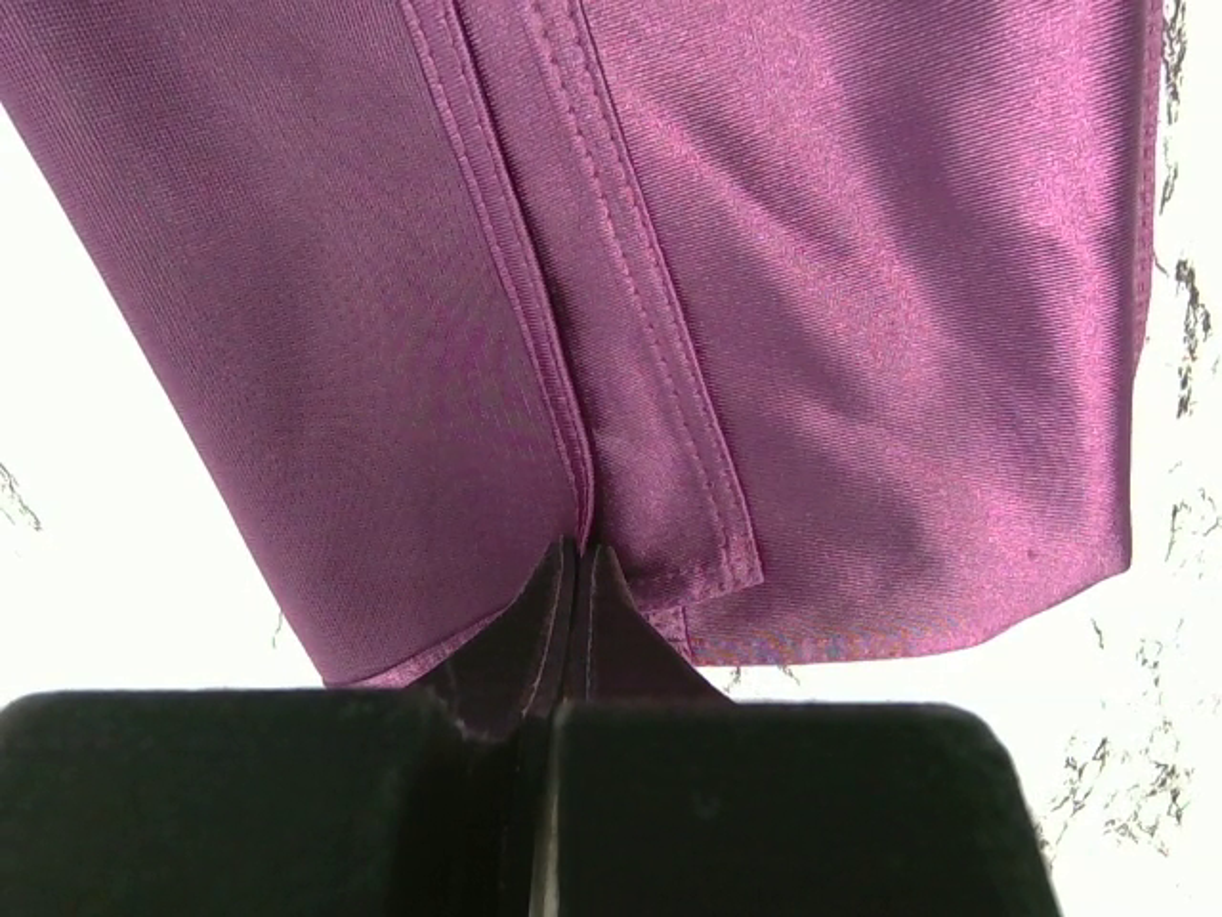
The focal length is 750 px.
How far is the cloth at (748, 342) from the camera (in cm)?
13.0
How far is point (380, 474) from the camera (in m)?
0.140
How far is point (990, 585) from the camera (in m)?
0.136
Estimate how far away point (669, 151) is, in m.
0.115
